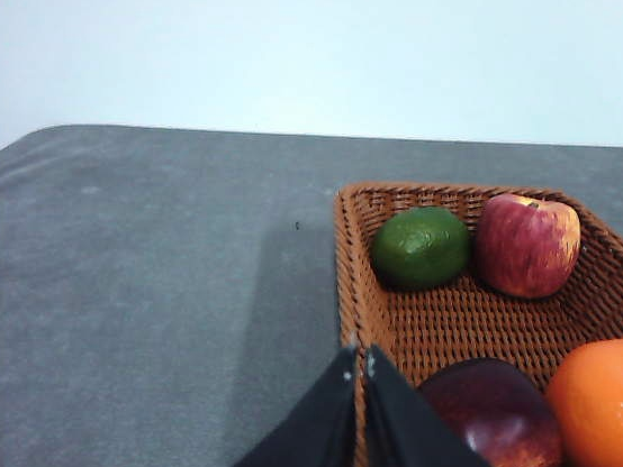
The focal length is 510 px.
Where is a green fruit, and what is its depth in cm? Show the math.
Pixel: (421, 248)
Edge pixels: (369, 249), (469, 249)
Size in the image = 469 - 369 = 100 px
Physical size ≈ 7.1 cm
Distance = focal length * physical size / size in the image = 510 * 7.1 / 100 = 36.2 cm
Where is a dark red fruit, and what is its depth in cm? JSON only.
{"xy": [497, 417], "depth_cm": 19.9}
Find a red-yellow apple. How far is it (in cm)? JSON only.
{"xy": [527, 244], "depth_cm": 33.6}
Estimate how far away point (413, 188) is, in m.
0.411
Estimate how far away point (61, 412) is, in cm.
27.1
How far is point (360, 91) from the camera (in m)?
0.710
